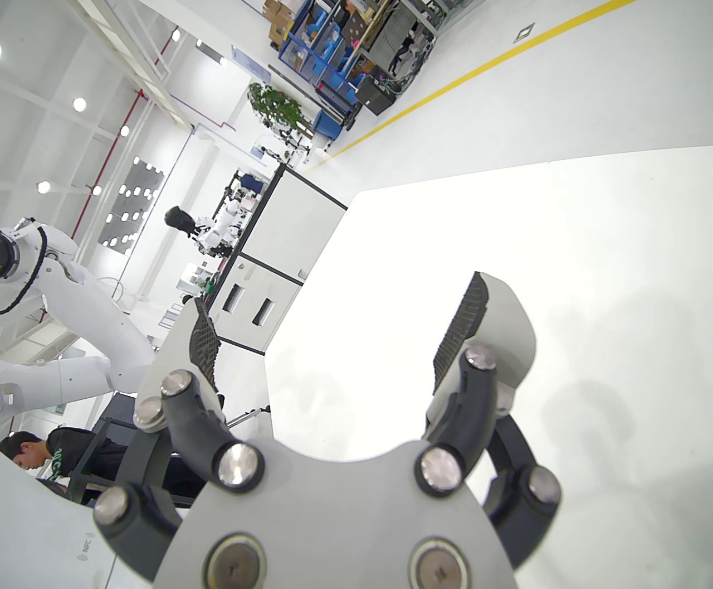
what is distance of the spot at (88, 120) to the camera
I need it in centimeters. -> Around 410.5 cm
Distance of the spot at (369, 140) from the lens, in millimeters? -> Around 3126 mm
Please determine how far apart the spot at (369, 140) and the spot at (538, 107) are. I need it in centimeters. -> Around 220.8 cm
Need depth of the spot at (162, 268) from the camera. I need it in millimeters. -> Around 5267 mm
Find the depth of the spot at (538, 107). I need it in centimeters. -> Around 119.9 cm
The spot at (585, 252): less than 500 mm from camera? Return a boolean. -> True
